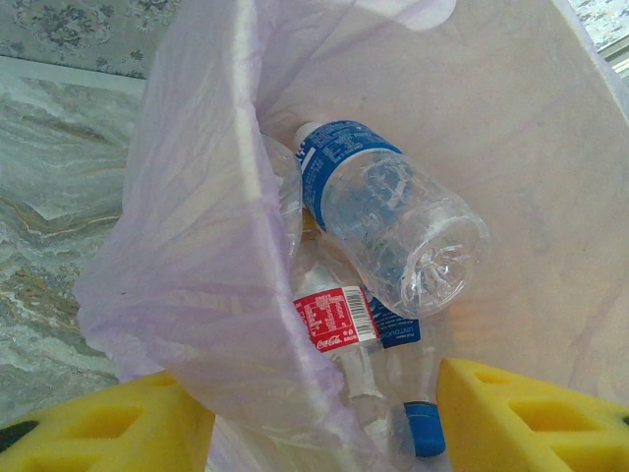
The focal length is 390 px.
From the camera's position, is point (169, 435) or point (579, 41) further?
point (579, 41)

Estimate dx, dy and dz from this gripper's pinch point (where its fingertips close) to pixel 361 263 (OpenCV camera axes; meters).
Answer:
(0.018, -0.023, 0.090)

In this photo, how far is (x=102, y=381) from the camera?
29.2 centimetres

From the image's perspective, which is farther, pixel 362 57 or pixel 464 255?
pixel 362 57

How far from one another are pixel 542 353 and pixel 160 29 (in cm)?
39.8

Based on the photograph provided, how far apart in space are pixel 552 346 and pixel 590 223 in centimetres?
8.1

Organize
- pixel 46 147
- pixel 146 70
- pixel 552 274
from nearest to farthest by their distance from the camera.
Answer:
pixel 552 274 → pixel 46 147 → pixel 146 70

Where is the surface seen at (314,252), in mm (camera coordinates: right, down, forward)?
(-3, 9, 231)

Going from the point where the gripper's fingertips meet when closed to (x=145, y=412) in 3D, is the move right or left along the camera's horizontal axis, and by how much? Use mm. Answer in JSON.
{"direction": "left", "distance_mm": 32}

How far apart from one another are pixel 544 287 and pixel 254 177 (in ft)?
0.829

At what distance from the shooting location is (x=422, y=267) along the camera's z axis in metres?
0.168

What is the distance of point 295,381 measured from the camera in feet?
0.206

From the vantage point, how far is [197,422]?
80 mm

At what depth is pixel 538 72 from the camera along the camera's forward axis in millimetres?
223

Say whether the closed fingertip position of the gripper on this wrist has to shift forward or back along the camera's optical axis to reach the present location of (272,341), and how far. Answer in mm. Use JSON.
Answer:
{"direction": "back", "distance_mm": 30}

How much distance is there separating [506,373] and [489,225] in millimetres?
221

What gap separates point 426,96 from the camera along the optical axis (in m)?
0.257

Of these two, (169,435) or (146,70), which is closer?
(169,435)

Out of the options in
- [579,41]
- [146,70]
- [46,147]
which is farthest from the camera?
[146,70]

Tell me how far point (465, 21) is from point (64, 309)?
33.5cm

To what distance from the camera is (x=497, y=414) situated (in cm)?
6.4

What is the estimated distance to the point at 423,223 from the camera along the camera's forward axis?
0.540 ft

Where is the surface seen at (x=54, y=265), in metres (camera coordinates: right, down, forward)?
(-0.204, 0.022, 0.294)

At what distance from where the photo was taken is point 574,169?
23.7cm

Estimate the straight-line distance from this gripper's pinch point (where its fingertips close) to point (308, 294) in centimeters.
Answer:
11.9

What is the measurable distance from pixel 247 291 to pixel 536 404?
5.6cm

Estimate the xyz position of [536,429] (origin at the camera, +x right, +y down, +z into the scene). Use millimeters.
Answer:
(39, 35, 69)
